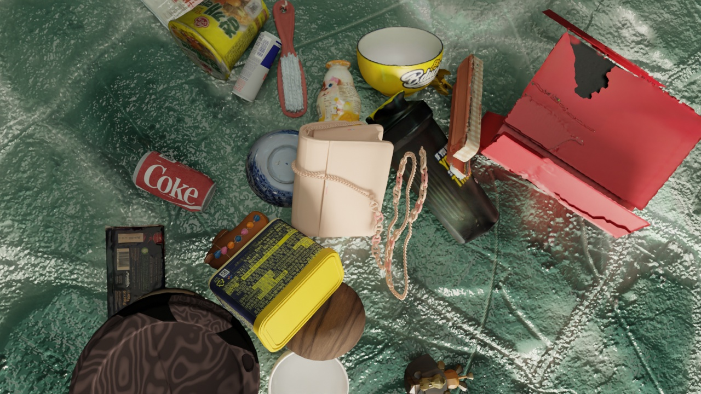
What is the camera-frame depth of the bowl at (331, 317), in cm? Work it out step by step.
Opposite edges: (355, 291), (297, 354)
True size parallel to the image plane ~ 11.3 cm
Size in pixels = sqrt((355 - 297)**2 + (354 - 291)**2) = 86 px
Focal length ~ 500 px
Distance from the camera = focal length * true size / size in pixels = 500 * 11.3 / 86 = 65.7 cm
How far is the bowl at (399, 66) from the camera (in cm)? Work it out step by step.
Opposite edges: (356, 57), (442, 57)
True size parallel to the image plane ~ 11.9 cm
Size in pixels = 442 - 356 = 86 px
Distance from the camera = focal length * true size / size in pixels = 500 * 11.9 / 86 = 69.2 cm
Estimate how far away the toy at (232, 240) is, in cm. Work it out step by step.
Opposite edges: (205, 262), (260, 212)
True size parallel to the image plane ~ 9.7 cm
Size in pixels = sqrt((260 - 205)**2 + (262 - 212)**2) = 74 px
Distance from the camera = focal length * true size / size in pixels = 500 * 9.7 / 74 = 65.5 cm
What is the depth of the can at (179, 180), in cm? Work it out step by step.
Opposite edges: (137, 165), (210, 199)
True size parallel to the image plane ~ 10.8 cm
Size in pixels = sqrt((210 - 137)**2 + (199 - 165)**2) = 81 px
Distance from the camera = focal length * true size / size in pixels = 500 * 10.8 / 81 = 66.7 cm
